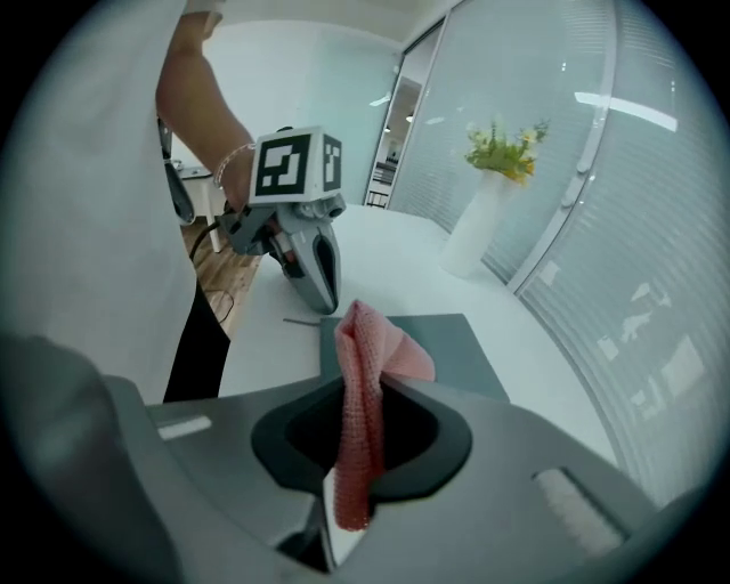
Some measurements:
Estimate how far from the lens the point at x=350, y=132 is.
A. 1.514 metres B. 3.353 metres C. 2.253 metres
A

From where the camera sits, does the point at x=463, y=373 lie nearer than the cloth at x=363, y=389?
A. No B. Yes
A

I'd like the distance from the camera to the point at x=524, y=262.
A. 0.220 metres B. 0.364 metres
B

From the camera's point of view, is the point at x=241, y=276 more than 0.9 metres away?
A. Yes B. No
A

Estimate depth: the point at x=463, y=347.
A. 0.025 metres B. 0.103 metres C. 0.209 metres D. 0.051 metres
C

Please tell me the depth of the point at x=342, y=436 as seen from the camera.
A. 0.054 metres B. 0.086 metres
B

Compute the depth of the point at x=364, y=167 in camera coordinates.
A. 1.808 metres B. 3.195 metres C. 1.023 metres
A

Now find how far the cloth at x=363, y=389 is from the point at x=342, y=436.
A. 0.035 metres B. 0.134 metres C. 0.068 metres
A

